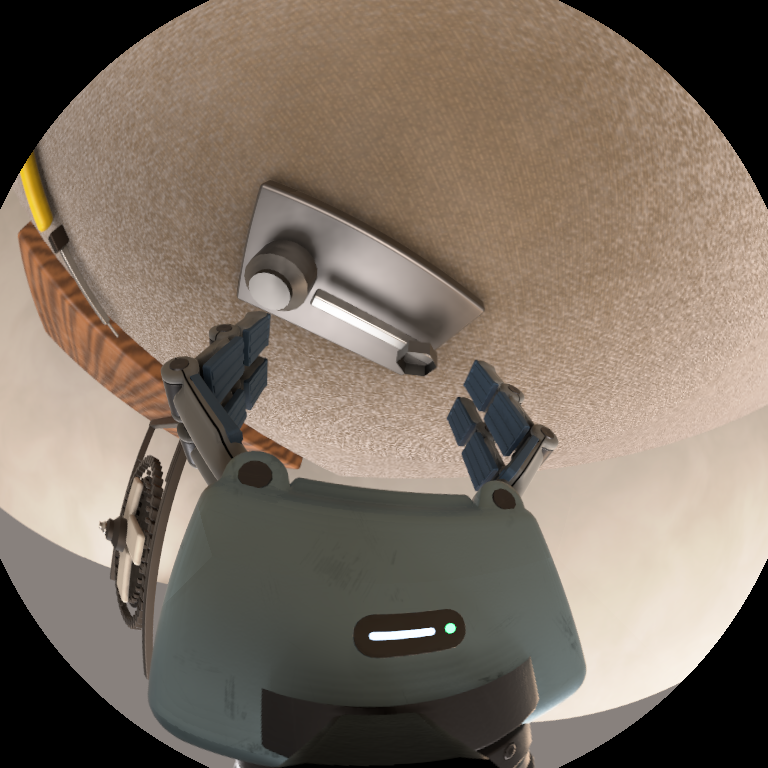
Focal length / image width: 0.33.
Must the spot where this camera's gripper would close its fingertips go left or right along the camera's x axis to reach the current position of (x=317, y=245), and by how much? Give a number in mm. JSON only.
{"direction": "left", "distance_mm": 30}

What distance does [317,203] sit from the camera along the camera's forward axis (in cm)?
11.0

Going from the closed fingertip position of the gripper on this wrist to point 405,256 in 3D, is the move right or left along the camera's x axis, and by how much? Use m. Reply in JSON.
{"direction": "right", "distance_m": 0.021}

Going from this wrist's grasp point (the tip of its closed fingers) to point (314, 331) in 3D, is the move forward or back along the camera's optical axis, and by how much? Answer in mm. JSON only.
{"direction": "forward", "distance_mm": 45}

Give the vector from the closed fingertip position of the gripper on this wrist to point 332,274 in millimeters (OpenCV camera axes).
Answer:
(-23, -61, -1)

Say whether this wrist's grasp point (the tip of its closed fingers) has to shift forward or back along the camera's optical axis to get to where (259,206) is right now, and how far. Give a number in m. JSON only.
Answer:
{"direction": "back", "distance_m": 0.040}

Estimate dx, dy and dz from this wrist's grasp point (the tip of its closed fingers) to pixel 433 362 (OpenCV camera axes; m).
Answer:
(0.044, -0.007, 0.027)

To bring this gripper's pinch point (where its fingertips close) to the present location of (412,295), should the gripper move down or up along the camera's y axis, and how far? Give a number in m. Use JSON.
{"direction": "up", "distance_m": 0.048}

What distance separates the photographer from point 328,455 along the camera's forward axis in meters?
0.52

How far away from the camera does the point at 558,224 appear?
10.1 cm

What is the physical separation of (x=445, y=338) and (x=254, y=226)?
151 mm

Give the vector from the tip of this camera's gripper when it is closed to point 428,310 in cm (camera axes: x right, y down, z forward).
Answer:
(3.9, -4.1, 1.3)

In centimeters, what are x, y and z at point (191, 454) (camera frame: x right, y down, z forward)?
(-7.7, 2.8, 7.9)

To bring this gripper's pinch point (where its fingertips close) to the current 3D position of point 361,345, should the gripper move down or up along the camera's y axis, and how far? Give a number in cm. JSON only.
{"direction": "up", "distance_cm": 2.3}

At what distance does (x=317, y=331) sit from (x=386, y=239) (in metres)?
0.09

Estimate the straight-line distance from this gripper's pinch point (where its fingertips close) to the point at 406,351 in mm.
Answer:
30

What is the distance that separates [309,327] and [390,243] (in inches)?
3.73

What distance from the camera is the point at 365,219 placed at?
4.91 inches

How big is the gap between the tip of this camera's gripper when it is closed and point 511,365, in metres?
0.14

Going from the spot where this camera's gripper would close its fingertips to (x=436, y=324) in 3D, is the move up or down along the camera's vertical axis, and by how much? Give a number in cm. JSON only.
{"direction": "up", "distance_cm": 3.4}
